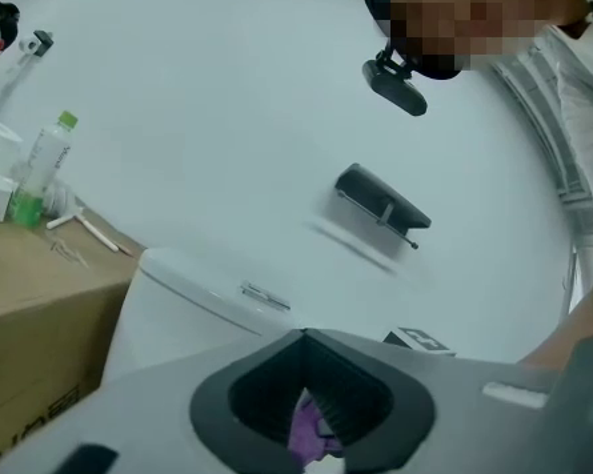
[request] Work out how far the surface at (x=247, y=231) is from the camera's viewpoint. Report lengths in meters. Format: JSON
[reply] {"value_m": 0.507}
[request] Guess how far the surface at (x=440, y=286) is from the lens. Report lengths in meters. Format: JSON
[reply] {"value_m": 0.627}
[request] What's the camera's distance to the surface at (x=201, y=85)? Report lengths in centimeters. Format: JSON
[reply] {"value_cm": 49.2}
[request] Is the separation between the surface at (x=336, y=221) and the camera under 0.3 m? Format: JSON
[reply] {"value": false}
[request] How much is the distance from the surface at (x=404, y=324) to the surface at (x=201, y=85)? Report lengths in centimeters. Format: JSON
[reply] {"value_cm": 99.8}
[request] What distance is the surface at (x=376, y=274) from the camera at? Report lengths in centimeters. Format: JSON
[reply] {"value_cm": 57.4}
